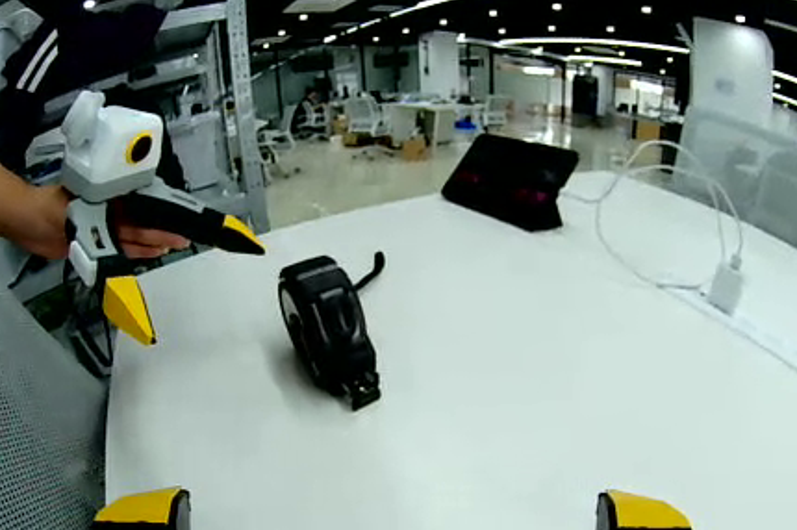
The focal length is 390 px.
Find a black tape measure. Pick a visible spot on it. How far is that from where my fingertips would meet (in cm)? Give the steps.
Where the fingertips would meet: pixel (407, 478), depth: about 12.5 cm
Black tape measure: pixel (317, 293), depth: about 26.0 cm
Ahead = object depth - fingertip depth = 26.0 - 12.5 = 13.5 cm
Right of the fingertips: about -5.6 cm
Down from the fingertips: about -6.6 cm
Straight-line distance = sqrt(ahead^2 + right^2 + down^2) = sqrt(13.5^2 + (-5.6)^2 + (-6.6)^2) = 16.0 cm
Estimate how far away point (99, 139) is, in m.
0.200
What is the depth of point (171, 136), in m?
1.023
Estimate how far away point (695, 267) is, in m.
0.413
